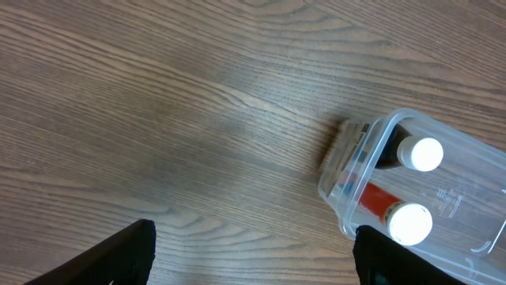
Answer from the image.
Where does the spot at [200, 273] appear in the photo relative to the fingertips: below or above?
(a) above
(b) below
b
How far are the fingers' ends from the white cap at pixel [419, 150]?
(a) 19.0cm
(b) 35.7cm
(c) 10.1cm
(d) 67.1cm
a
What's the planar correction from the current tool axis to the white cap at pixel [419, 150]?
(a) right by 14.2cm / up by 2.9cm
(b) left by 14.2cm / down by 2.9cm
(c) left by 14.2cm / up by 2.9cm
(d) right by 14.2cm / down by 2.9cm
d
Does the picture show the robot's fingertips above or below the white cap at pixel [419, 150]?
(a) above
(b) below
b
